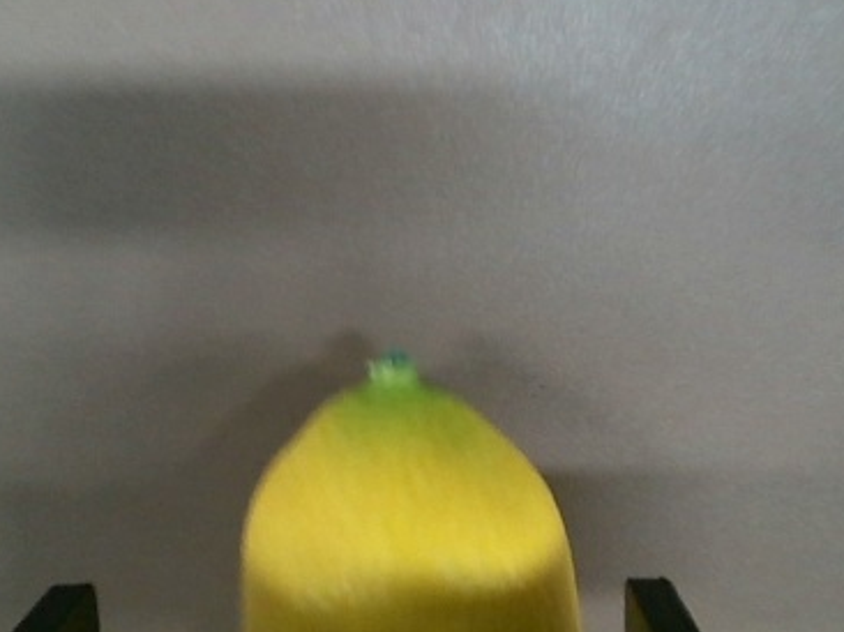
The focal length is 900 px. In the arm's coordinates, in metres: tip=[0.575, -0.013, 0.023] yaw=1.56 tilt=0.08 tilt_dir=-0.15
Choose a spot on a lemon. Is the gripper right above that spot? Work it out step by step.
Lemon: pixel (409, 580)
Where the gripper would land: (363, 591)
Offset right in the picture ≈ 0.010 m
Offset up in the picture ≈ 0.019 m
Picture right, in the arm's axes = (cos(yaw), sin(yaw)) = (cos(1.56), sin(1.56)) = (0.011, 1.000)
Picture up, in the arm's axes = (-sin(yaw), cos(yaw)) = (-1.000, 0.011)
Move = offset right × picture right + offset up × picture up = 0.010 × (0.011, 1.000) + 0.019 × (-1.000, 0.011) = (-0.019, 0.010) m
Goal = tip + move = (0.575, -0.013) + (-0.019, 0.010) = (0.556, -0.003) m
Length of the move = √((-0.019)² + 0.010²) = 0.021 m
Lined up (within 0.02 m)? 0.021 ≥ 0.02, so no
